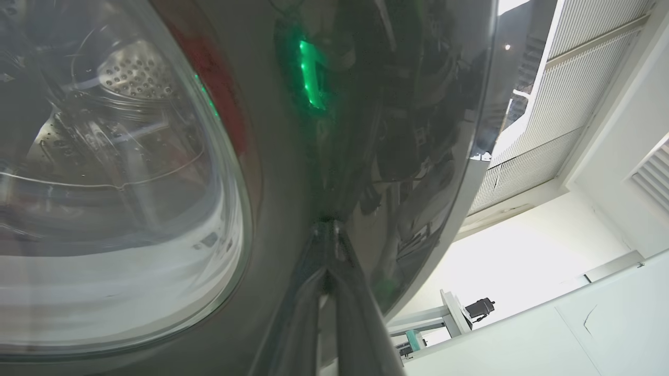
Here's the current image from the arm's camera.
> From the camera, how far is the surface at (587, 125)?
Roughly 1.67 m
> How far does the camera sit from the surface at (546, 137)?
Roughly 1.66 m
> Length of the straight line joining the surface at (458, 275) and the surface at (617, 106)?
Roughly 1.45 m
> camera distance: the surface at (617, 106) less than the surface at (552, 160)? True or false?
True
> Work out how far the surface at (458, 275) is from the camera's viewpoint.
Roughly 1.82 m
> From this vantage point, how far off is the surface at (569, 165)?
Roughly 1.90 m
